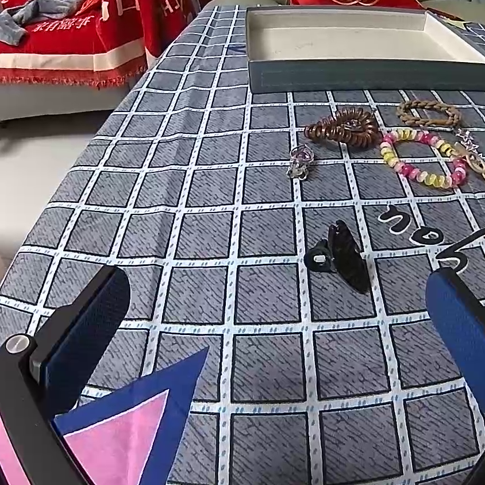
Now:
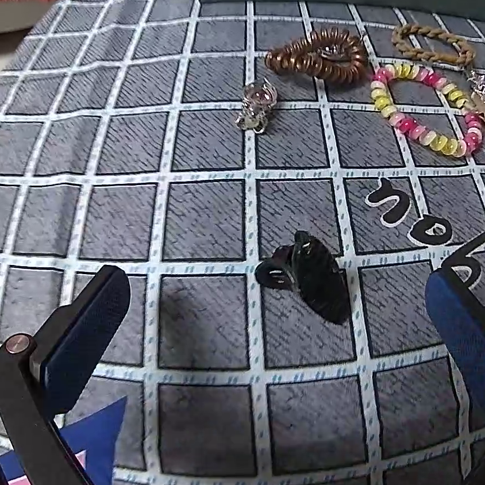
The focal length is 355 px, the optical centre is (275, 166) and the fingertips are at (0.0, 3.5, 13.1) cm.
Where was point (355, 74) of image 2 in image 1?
[368, 139]
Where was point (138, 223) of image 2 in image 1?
[219, 236]
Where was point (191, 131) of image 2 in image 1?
[254, 179]
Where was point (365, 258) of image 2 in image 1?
[379, 253]
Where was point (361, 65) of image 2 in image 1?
[373, 133]
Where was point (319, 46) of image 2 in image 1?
[342, 121]
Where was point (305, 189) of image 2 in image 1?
[336, 213]
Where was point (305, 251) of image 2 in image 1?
[336, 234]
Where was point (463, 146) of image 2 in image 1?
[449, 181]
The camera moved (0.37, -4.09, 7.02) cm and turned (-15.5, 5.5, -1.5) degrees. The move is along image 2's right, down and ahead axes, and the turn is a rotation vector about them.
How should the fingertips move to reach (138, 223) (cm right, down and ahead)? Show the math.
Same point in image 1: (219, 236)
Lens distortion: small
Corrected for the turn = (219, 236) rotated by (15.5, -5.5, 1.5) degrees = (184, 137)
Parallax in y = 137 - 223 = -86 px
Pixels from centre = 137 - 166 = -29 px
Depth = (focal length * move down - pixels from centre * move ahead) / parallax = (355 * (-4.09) - (-29) * 7.02) / (-86) = (-1451.95 - (-203.58)) / (-86) = -1248.37 / (-86) = 14.5 cm
Right of the camera ~ -6.0 cm
Down from the camera ~ 2.5 cm
From the fingertips = (right, down, depth) - fingertips = (-6.0, 2.5, 14.5) - (0.0, 3.5, 13.1) = (-6.0, -1.0, 1.4) cm
Between the fingers? no
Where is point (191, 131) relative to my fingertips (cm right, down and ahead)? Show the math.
Same point in image 1: (254, 179)
Lens distortion: small
Corrected for the turn = (254, 179) rotated by (15.5, -5.5, 1.5) degrees = (219, 80)
Parallax in y = 80 - 131 = -51 px
Pixels from centre = 80 - 166 = -86 px
Depth = (focal length * move down - pixels from centre * move ahead) / parallax = (355 * (-4.09) - (-86) * 7.02) / (-51) = (-1451.95 - (-603.72)) / (-51) = -848.23 / (-51) = 16.6 cm
Right of the camera ~ -4.1 cm
Down from the camera ~ -1.7 cm
From the fingertips = (right, down, depth) - fingertips = (-4.1, -1.7, 16.6) - (0.0, 3.5, 13.1) = (-4.1, -5.2, 3.5) cm
Between the fingers? no
